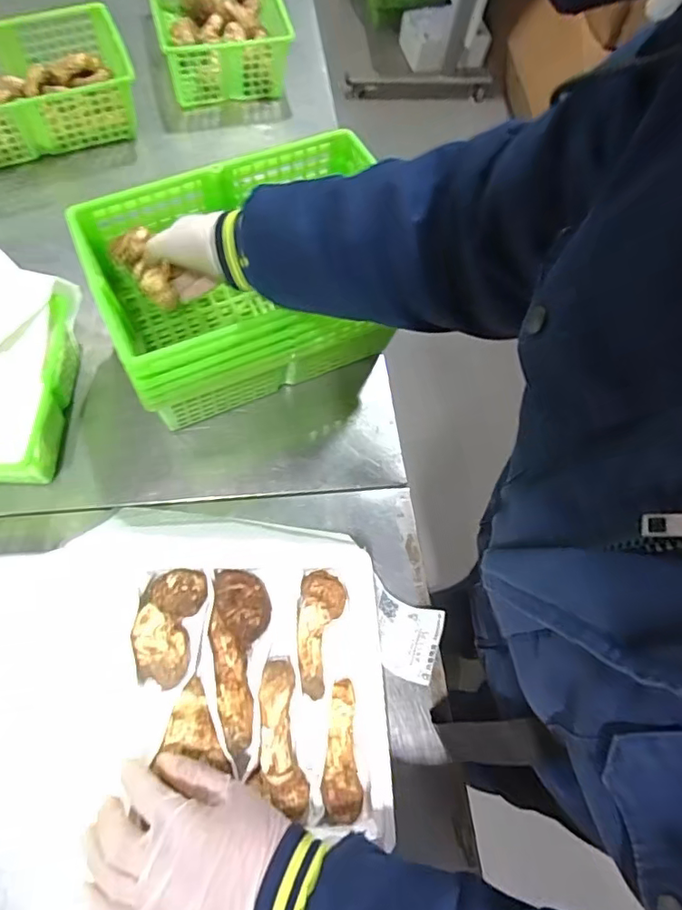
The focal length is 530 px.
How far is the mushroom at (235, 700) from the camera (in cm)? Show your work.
Opposite edges: (260, 578), (239, 775)
Physical size ≈ 16.3 cm
Size in the image = √((260 - 239)² + (775 - 578)²) = 198 px
Distance from the camera = focal length · physical size / size in the image = 530 · 16.3 / 198 = 43.6 cm
